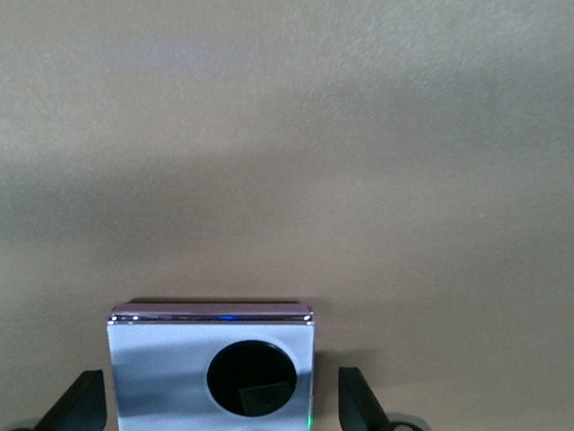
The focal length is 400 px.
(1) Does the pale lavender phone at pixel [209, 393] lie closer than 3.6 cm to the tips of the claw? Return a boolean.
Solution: true
